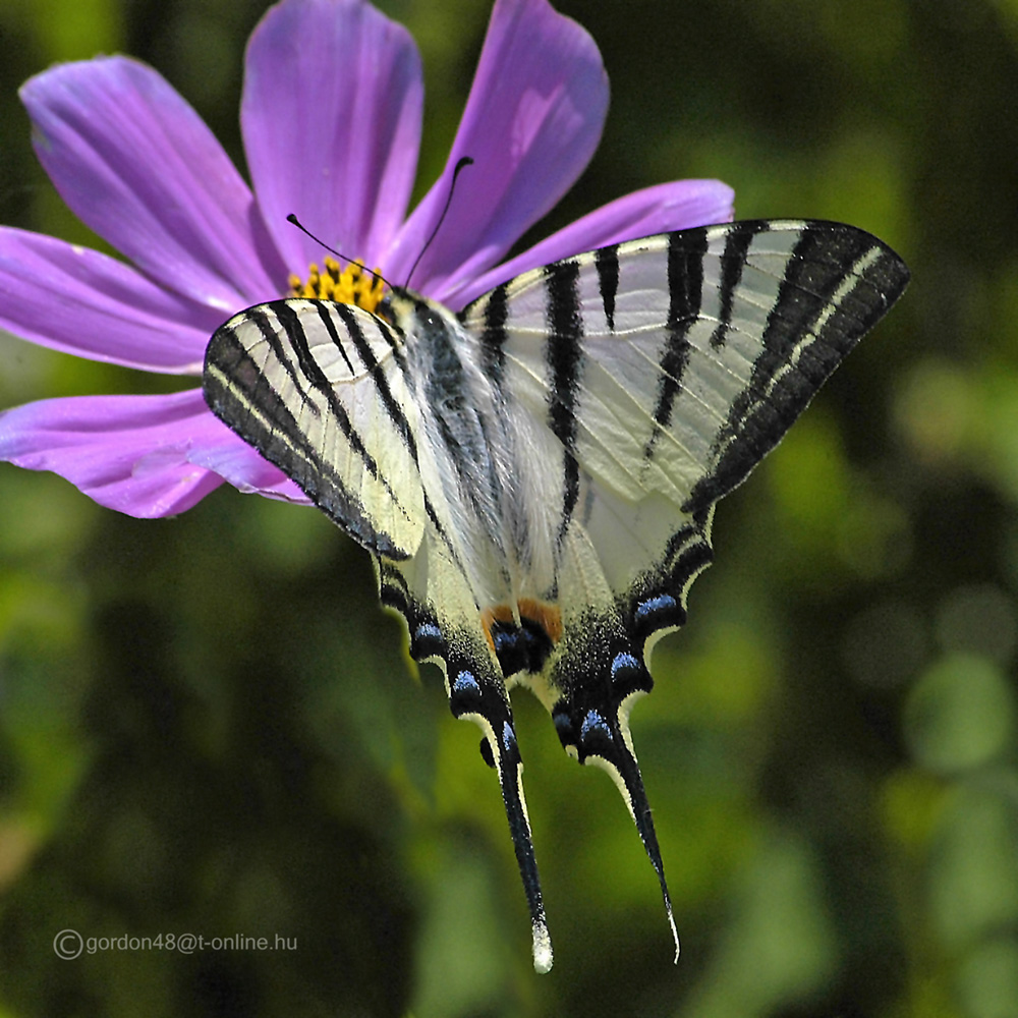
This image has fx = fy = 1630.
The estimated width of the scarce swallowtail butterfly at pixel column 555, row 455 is 6.2 cm.
